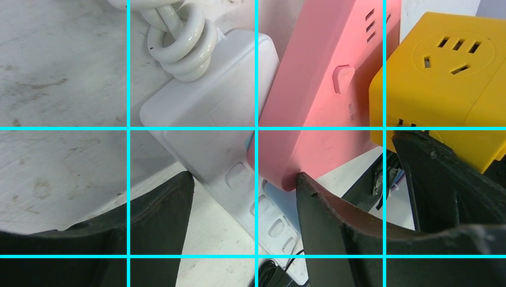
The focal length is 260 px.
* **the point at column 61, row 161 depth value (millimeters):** 120
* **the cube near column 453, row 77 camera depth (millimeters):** 113
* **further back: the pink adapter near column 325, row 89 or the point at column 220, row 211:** point at column 220, row 211
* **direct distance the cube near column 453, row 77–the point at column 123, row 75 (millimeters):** 151
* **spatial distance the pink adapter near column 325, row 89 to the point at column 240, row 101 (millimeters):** 43
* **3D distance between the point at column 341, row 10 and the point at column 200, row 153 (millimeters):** 94
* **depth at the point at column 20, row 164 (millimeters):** 110
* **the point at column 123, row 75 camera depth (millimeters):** 123
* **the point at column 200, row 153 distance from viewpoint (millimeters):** 132
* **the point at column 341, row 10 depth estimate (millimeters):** 115
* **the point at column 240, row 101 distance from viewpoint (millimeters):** 133
